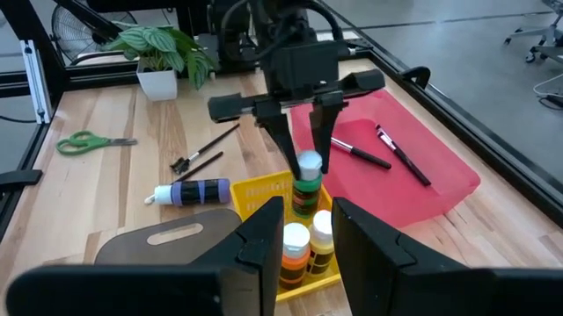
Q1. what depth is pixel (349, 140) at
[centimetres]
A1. ~52.1 centimetres

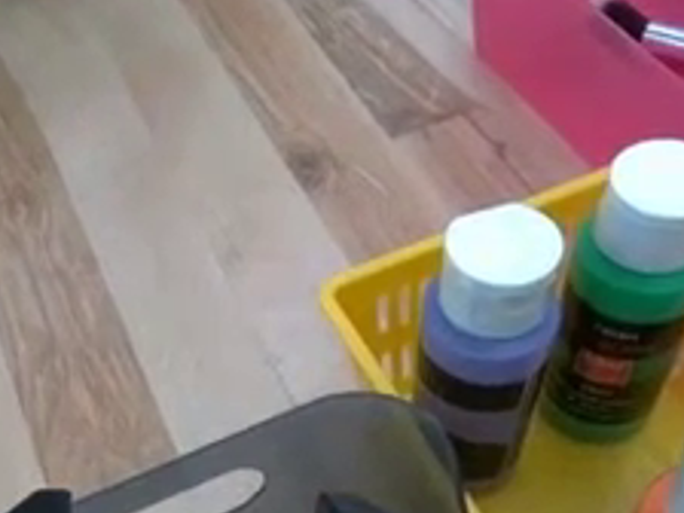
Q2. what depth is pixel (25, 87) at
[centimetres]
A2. ~46.3 centimetres

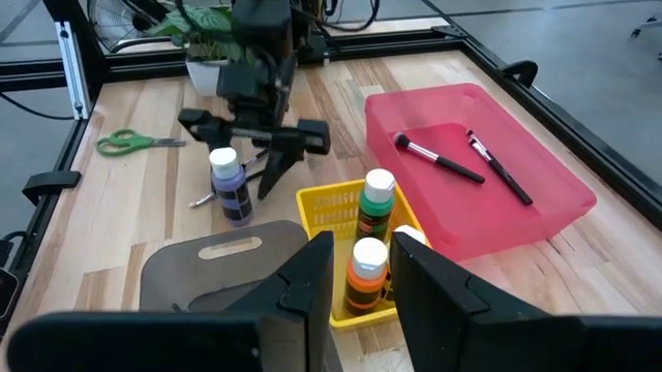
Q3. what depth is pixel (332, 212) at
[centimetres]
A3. ~39.2 centimetres

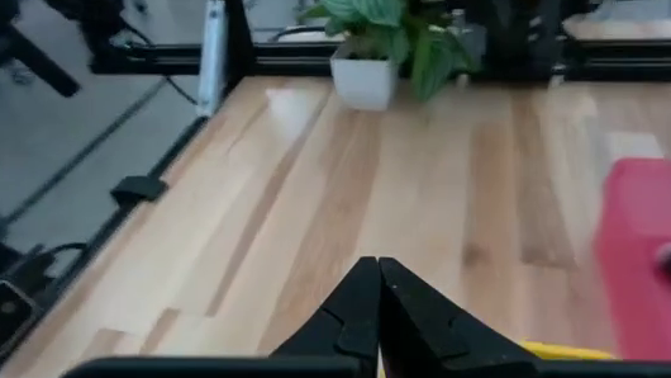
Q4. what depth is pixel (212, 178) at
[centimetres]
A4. ~44.2 centimetres

